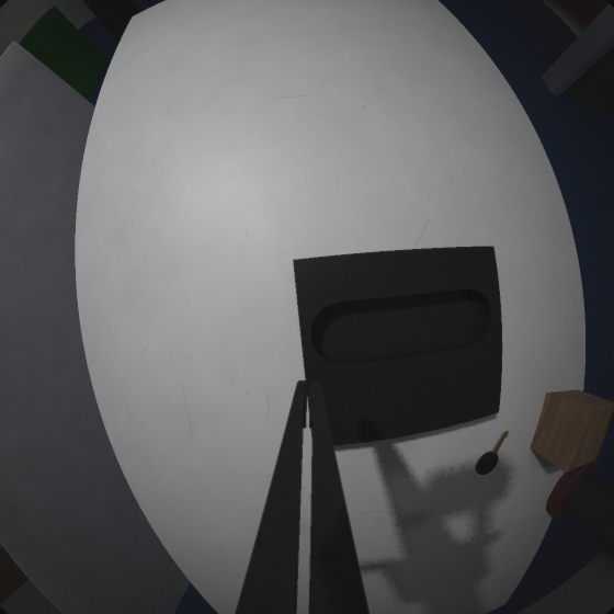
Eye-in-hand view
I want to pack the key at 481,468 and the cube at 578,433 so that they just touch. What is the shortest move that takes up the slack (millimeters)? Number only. 42
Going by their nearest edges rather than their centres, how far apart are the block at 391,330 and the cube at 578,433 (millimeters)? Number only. 79
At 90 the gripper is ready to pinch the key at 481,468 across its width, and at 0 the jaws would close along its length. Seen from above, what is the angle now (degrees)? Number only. 83
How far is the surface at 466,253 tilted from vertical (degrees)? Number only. 90
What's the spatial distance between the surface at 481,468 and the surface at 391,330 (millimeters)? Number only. 163
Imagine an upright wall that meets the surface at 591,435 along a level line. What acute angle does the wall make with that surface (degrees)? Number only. 90
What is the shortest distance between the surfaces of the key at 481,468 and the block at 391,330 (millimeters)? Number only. 42
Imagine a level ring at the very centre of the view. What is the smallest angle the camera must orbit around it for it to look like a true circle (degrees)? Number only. 3
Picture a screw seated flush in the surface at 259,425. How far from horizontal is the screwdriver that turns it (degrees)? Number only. 90
